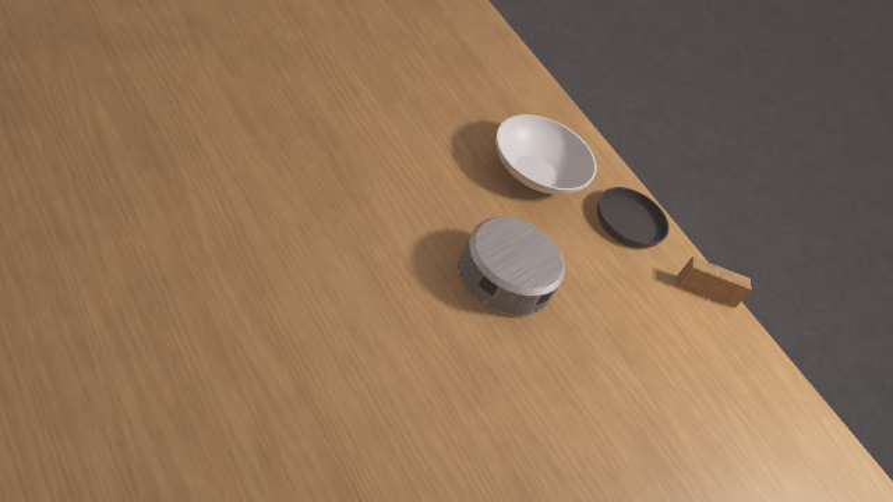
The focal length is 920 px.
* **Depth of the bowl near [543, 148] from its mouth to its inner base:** 2.7 centimeters
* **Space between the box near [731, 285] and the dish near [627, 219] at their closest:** 3.3 centimeters
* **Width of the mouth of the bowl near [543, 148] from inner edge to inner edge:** 9.8 centimeters
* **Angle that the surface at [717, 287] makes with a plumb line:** 0°
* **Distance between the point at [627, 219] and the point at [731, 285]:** 11.6 centimeters
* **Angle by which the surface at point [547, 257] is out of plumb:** 90°
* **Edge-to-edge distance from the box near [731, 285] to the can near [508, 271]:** 13.4 centimeters
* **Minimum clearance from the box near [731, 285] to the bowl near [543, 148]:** 11.5 centimeters
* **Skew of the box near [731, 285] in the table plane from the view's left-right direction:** 11°
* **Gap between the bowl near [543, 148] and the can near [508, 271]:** 5.8 centimeters
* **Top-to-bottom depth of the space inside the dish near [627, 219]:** 0.9 centimeters
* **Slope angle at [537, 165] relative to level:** 1°
